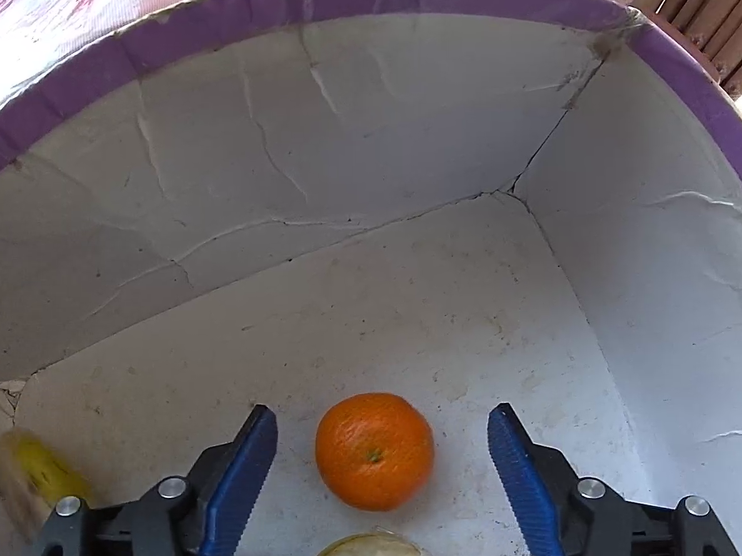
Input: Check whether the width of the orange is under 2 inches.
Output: yes
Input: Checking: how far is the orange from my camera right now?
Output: Depth: 4.5 inches.
